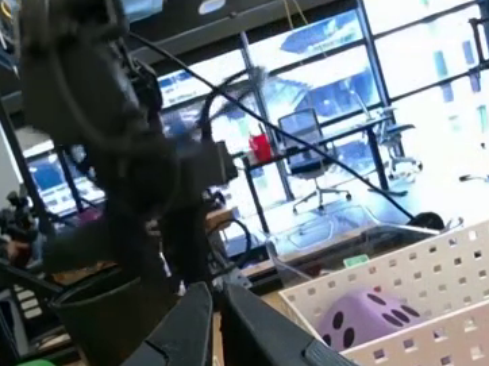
How far in front of the end effector tip, along its axis, is the purple die, in m?
Answer: About 0.207m
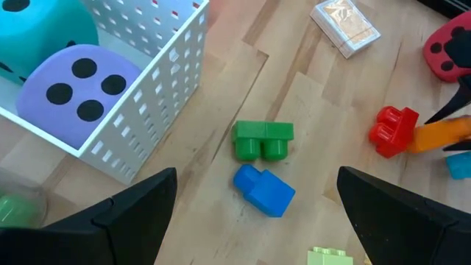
How far in front of the end effector tip, along its axis, is the orange brick, in m?
Answer: About 0.185m
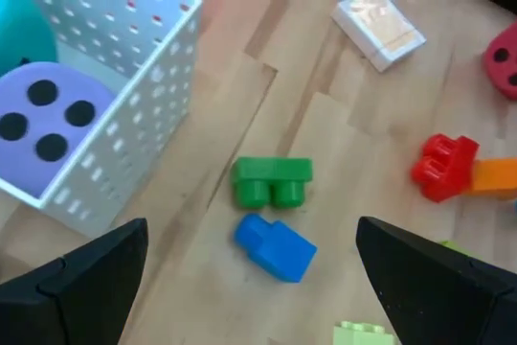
How far in front of the end effector tip, along its axis, is the orange brick, in m?
Answer: About 0.179m
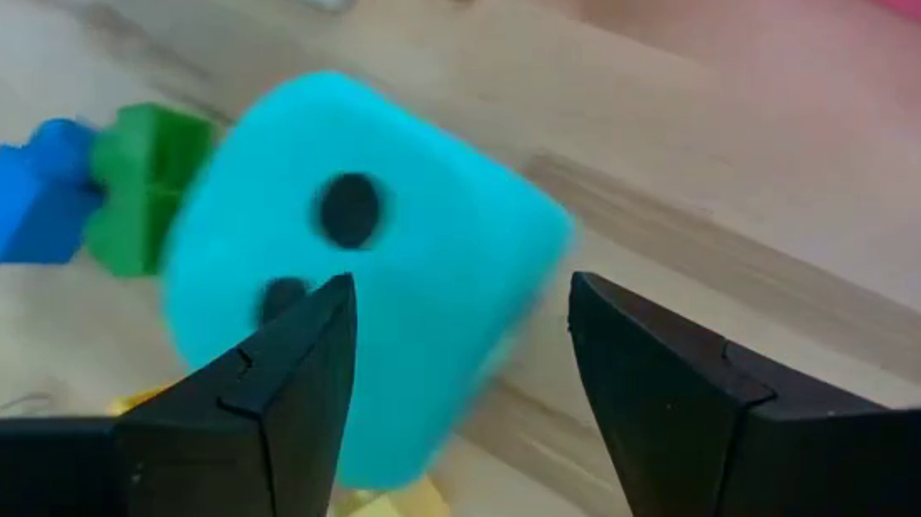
How far in front of the end effector tip, along its axis, is the teal die at (341, 188), in m?
Answer: About 0.018m
